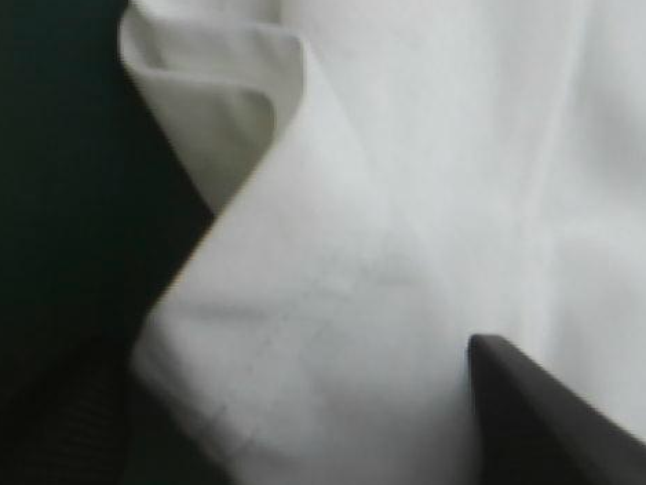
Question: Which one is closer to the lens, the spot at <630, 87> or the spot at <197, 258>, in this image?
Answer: the spot at <197, 258>

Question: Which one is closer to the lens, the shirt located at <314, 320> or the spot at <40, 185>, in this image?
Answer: the shirt located at <314, 320>

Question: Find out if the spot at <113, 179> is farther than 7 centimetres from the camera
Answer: yes

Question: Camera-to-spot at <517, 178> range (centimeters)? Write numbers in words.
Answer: thirteen centimetres

